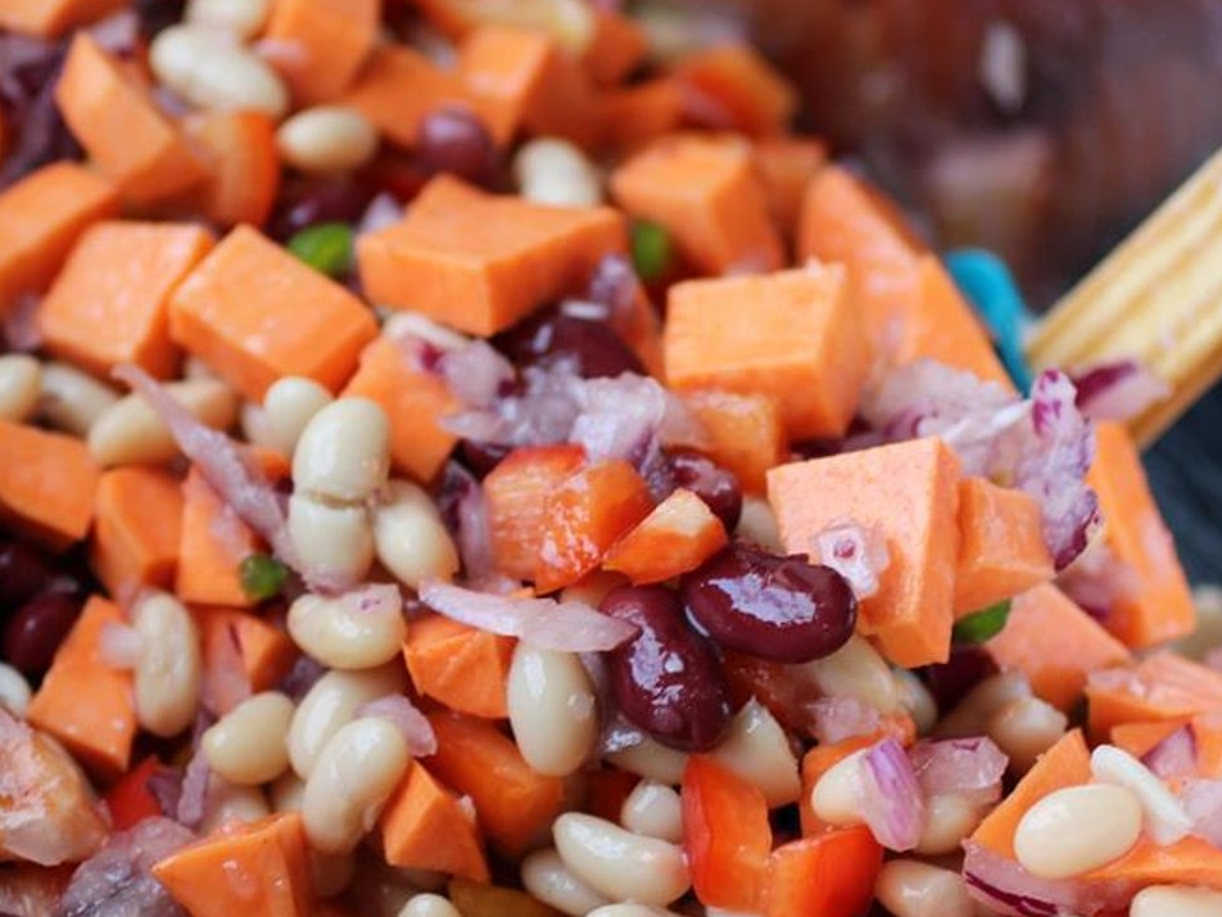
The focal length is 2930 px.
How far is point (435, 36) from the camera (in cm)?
33.1
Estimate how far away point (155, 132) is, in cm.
29.3
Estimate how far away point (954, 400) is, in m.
0.278
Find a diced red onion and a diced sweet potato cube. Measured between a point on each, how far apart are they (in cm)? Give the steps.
Diced red onion: pixel (530, 619), depth ≈ 25.1 cm
Diced sweet potato cube: pixel (900, 523), depth ≈ 25.1 cm
Difference in the image plane ≈ 3.3 cm
Depth difference = 25.1 − 25.1 = 0.0 cm
Total distance = √(difference in the image plane² + depth difference²) = √(3.3² + 0.0²) = 3.3 cm
